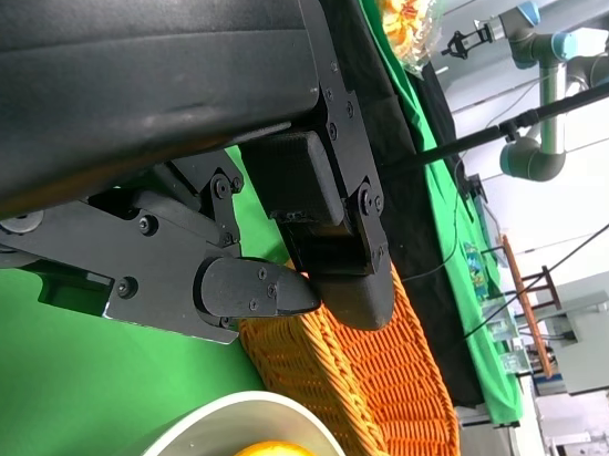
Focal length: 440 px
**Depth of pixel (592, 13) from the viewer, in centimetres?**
136.2cm

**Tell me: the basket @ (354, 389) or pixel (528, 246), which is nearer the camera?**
the basket @ (354, 389)

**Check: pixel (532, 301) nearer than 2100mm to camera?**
yes

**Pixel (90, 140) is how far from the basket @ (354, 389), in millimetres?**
263mm

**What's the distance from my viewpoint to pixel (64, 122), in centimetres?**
6.1cm

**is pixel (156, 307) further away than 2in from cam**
yes

